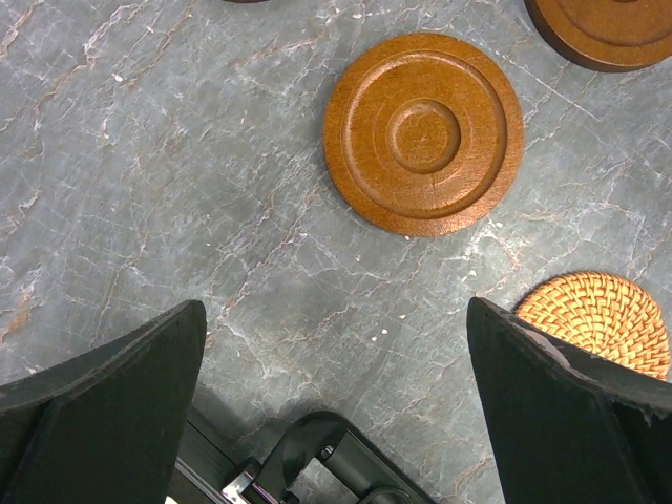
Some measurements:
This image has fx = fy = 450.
(1) Where along the depth axis is the table near 45,158, counting from the camera?
Solution: I'd say 25.7 cm.
(2) Estimate the distance between the camera and pixel 184,404.
Solution: 12.7 cm from the camera.
(3) Quick one: depth of pixel 520,226?
Solution: 26.0 cm or so.
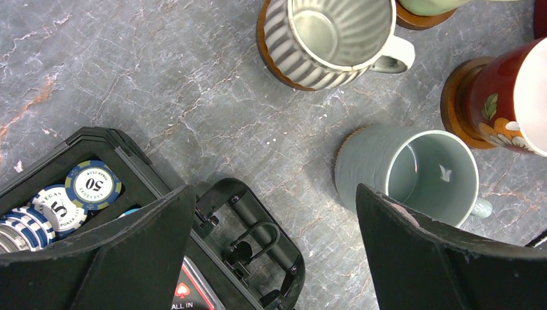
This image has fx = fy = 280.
(4) Where along the depth axis is the ribbed grey-blue mug near 406,171, counting from the camera?
Solution: I'd say 31.2 cm.
(5) Estimate the distance between the camera and the round brown wooden coaster near 459,106.
Solution: 31.8 cm from the camera.
(6) Quick one: depth of pixel 468,119?
Solution: 30.6 cm or so.
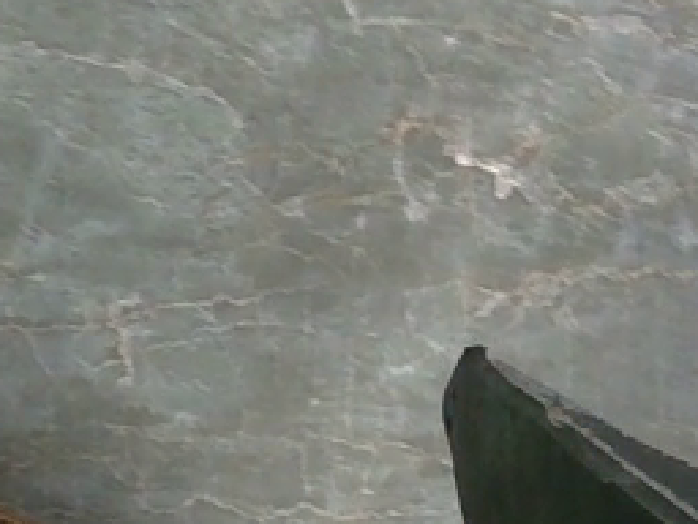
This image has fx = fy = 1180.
(7) Where along the depth axis is pixel 666,350, counting from the camera?
Solution: I'd say 34.3 cm.
(8) Estimate the distance between the camera and pixel 265,287.
Solution: 31.0 cm from the camera.
(9) Quick one: depth of pixel 14,85?
Solution: 29.0 cm or so.
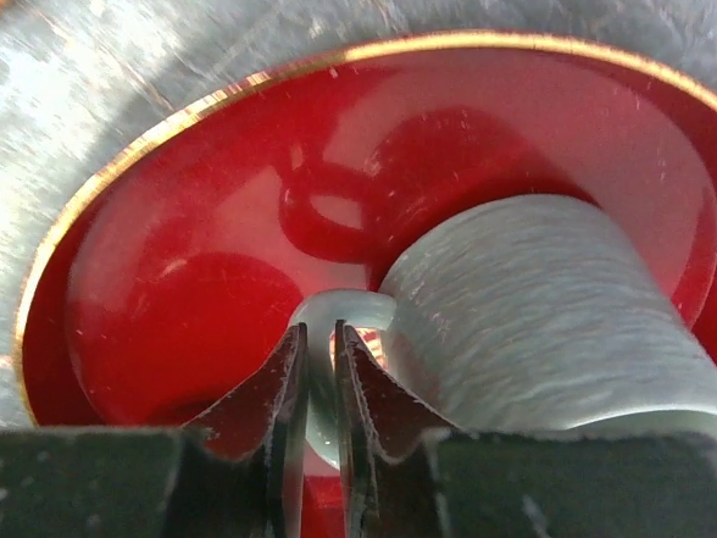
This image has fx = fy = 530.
(10) Where along the depth axis is the grey-blue mug near 545,312, counting from the camera?
Solution: I'd say 15.3 cm.
(11) Estimate the distance between the camera and pixel 482,164.
Solution: 17.9 cm from the camera.
(12) Quick one: depth of pixel 137,380?
Solution: 22.4 cm or so.
